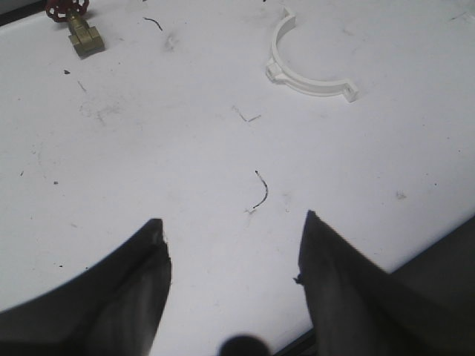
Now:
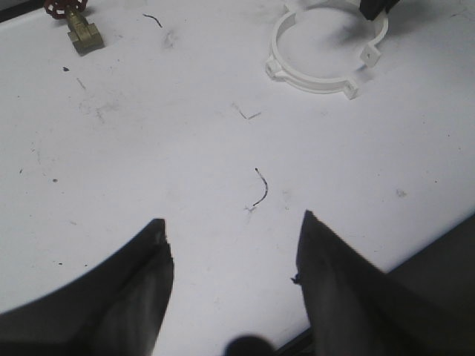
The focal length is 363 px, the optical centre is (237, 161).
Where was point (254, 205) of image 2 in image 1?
[255, 208]
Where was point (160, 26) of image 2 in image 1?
[161, 29]
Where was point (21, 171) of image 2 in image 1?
[21, 174]
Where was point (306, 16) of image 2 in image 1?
[305, 19]
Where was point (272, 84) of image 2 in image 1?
[272, 87]
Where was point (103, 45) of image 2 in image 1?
[104, 48]
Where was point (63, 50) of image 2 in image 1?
[64, 53]
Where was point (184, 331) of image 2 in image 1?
[184, 333]
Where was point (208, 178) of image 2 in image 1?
[208, 180]
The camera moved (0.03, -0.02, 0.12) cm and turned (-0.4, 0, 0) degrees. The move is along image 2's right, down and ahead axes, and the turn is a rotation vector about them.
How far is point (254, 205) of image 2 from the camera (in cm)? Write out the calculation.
In image 1: (255, 208)
Lens distortion: small
With the camera's turn undone = (255, 208) rotated by (0.4, 0, 0) degrees = (255, 205)
Shift in x = 255 - 254 = 1 px, too small to triangulate
Depth ≈ 36.2 cm
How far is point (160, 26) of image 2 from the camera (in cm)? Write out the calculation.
In image 1: (161, 29)
Lens distortion: small
With the camera's turn undone = (161, 29) rotated by (0.4, 0, 0) degrees = (161, 26)
Shift in x = 161 - 160 = 1 px, too small to triangulate
Depth ≈ 46.5 cm
